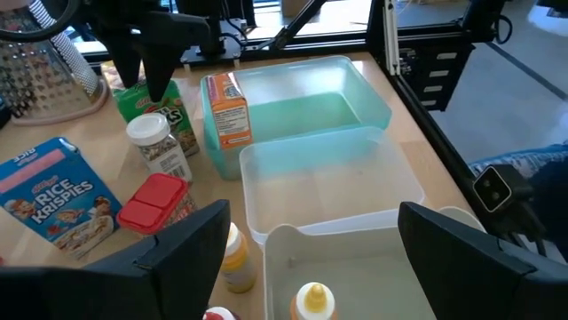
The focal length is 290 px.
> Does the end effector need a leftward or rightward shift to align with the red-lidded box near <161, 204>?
Left.
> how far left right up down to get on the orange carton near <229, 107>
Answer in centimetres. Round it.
Shift it 8 centimetres to the left and 0 centimetres up.
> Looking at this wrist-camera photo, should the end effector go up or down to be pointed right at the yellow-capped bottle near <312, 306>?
Go down to aim at the yellow-capped bottle near <312, 306>.
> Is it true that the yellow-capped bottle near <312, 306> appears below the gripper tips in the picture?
Yes.
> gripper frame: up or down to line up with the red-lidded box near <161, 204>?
For pointing at the red-lidded box near <161, 204>, the required vertical shift in the tool frame is down.
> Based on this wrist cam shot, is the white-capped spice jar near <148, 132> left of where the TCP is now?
yes
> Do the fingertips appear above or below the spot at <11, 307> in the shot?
The fingertips appear above the spot at <11, 307> in the shot.
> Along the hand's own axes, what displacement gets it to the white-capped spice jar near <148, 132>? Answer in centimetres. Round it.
Using the gripper's own axes, the move from the fingertips to the white-capped spice jar near <148, 132> is 17 centimetres to the left, 2 centimetres down and 22 centimetres forward.
